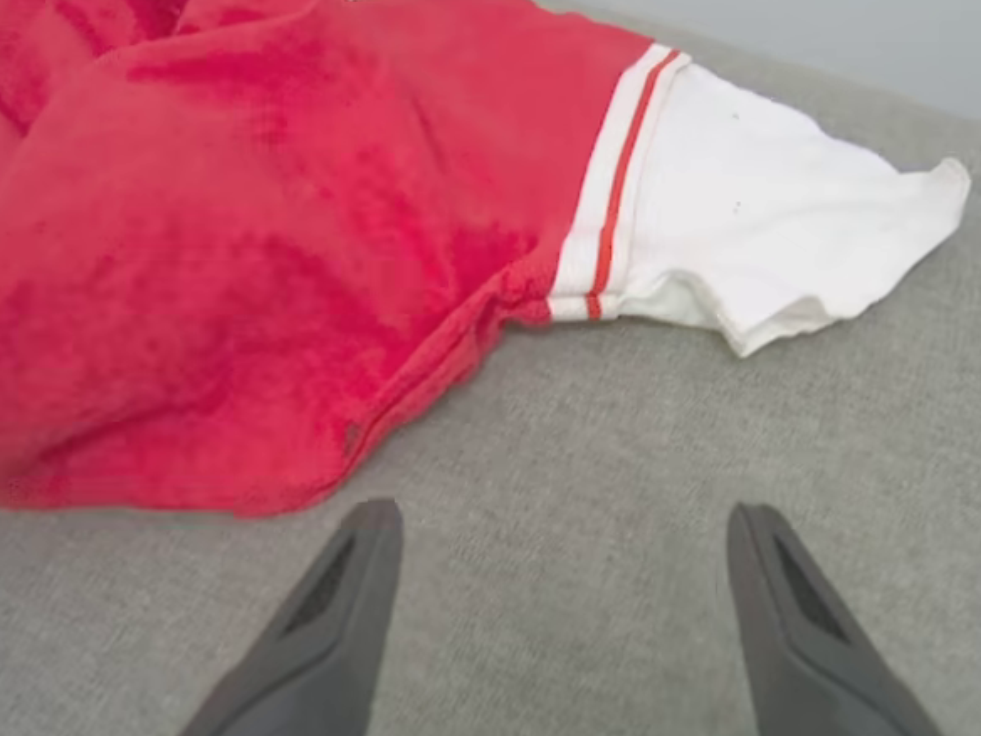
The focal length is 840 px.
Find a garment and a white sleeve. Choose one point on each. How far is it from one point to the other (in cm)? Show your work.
Garment: pixel (230, 177), depth ≈ 20.5 cm
White sleeve: pixel (783, 224), depth ≈ 27.4 cm
Difference across the image ≈ 15.4 cm
Depth difference = 27.4 - 20.5 = 6.9 cm
Total distance = √(difference across the image² + depth difference²) = √(15.4² + 6.9²) = 16.9 cm
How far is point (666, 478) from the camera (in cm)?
22.6
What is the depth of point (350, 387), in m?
0.21
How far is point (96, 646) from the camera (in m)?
0.20
